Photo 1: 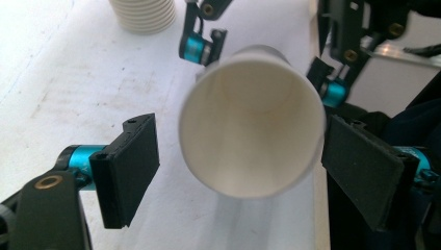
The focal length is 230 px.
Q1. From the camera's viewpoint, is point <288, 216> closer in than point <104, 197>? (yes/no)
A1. no

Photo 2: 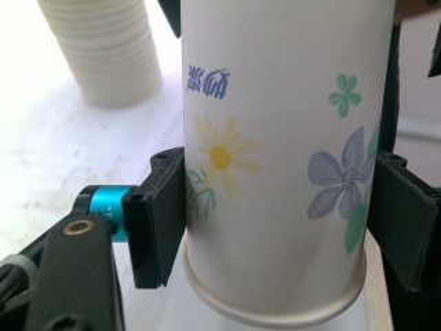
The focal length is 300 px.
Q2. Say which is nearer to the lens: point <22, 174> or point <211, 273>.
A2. point <211, 273>

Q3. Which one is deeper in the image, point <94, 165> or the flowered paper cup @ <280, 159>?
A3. point <94, 165>

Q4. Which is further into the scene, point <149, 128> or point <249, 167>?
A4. point <149, 128>

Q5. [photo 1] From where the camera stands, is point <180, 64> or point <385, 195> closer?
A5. point <385, 195>

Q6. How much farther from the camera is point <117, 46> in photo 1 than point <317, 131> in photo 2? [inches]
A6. 7.7

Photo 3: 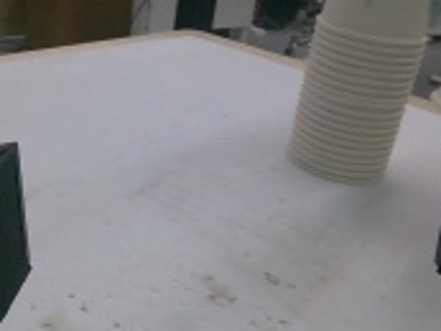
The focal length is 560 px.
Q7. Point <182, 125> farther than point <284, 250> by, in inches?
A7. 5.3

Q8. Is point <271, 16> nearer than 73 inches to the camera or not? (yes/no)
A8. no

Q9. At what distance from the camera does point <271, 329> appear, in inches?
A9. 9.4

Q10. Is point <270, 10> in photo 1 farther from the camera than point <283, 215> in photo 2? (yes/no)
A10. yes

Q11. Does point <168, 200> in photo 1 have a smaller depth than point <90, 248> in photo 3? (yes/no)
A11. yes

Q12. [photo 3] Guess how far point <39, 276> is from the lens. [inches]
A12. 9.5

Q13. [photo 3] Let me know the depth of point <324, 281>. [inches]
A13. 10.9

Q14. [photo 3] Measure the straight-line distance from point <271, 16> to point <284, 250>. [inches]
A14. 147.9

